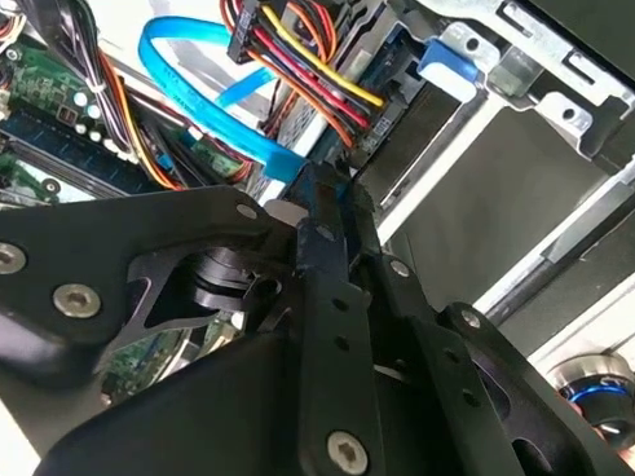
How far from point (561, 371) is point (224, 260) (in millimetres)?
404

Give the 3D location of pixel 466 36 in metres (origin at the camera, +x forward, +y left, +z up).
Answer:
(0.137, -0.039, 0.053)

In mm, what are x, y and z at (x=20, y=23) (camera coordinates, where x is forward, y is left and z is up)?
(257, 155, 112)

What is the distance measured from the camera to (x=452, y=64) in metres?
0.14

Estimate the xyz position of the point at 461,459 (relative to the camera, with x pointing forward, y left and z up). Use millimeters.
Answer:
(73, -20, -31)

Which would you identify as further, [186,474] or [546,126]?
[546,126]

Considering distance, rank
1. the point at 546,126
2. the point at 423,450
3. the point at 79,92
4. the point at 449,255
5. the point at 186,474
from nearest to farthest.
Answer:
1. the point at 186,474
2. the point at 423,450
3. the point at 546,126
4. the point at 449,255
5. the point at 79,92

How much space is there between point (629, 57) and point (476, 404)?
94 millimetres

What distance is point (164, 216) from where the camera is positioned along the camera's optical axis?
9.5 cm

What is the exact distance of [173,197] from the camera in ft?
0.33

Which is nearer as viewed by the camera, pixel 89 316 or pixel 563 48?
pixel 89 316

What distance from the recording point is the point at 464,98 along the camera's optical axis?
0.472ft

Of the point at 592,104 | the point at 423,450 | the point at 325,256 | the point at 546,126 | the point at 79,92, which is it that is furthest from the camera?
the point at 79,92

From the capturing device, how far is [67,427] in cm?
6.4

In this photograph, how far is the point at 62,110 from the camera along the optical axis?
0.29 meters

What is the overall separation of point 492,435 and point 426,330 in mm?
24

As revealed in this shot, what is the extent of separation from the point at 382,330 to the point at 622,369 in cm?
39.4

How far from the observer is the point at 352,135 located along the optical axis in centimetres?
15.6

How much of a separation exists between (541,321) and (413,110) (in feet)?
0.27

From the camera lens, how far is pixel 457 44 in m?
0.14

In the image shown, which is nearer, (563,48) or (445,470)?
(445,470)

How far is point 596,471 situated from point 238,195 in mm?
85

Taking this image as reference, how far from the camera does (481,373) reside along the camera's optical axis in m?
0.11
